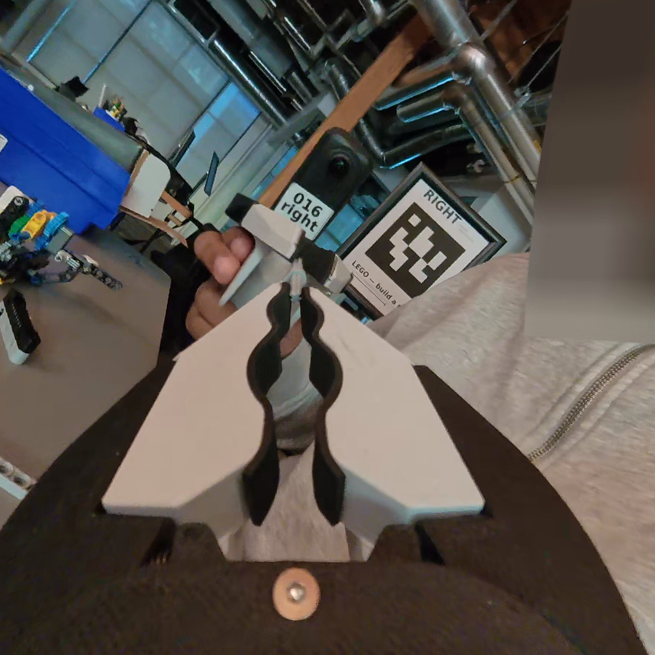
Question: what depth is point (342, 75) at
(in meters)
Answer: It's roughly 3.801 m from the lens.

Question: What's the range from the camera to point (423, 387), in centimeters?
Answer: Point (423, 387) sits about 9.0 cm away.

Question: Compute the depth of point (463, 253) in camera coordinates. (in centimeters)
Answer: That's 85.2 cm.

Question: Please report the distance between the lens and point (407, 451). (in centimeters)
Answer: Maybe 7.5 cm.

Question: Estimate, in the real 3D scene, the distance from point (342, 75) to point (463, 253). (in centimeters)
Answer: It's about 372.8 cm.

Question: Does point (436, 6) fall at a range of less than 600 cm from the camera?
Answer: Yes.

